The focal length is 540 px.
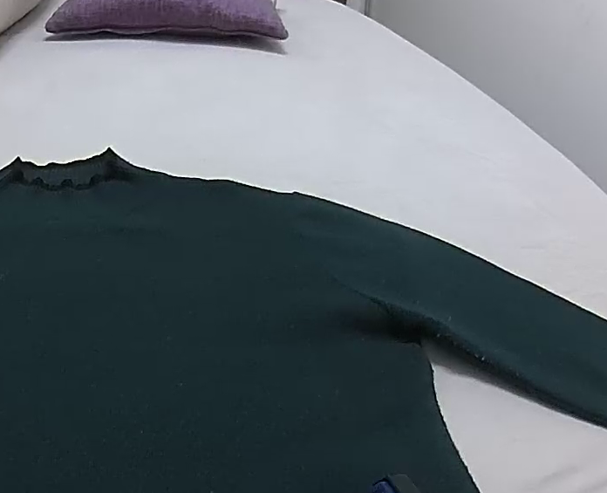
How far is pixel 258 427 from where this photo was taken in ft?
0.948

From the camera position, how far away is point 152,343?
12.62 inches

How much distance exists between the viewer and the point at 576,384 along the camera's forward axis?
38.6 centimetres

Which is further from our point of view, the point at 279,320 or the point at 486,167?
the point at 486,167

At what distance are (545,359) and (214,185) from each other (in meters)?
0.324

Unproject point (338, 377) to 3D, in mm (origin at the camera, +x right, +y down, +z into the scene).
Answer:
(24, 80, 333)

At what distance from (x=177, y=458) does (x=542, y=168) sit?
26.10 inches

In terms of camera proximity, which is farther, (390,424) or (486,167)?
(486,167)

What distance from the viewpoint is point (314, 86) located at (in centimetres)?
78.5

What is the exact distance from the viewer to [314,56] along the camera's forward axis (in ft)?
3.013

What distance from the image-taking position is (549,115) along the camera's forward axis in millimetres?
1655

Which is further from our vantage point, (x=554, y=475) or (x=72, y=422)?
(x=554, y=475)

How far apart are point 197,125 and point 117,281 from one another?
0.986ft

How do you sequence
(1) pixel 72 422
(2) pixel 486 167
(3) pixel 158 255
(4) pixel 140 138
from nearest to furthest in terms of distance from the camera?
(1) pixel 72 422
(3) pixel 158 255
(4) pixel 140 138
(2) pixel 486 167

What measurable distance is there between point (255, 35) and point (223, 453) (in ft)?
2.586

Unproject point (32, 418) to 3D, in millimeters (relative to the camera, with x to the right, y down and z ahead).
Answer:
(-145, 93, 256)

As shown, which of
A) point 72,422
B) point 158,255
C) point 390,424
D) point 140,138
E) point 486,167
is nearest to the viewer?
point 72,422

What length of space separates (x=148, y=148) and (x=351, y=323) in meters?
0.303

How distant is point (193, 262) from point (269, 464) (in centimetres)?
17.4

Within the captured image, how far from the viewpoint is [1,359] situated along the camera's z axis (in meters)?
0.281

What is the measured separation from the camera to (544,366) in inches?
15.45

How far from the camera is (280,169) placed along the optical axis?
55.7 centimetres

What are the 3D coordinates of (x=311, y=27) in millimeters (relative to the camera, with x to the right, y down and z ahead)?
(42, -466, 1094)
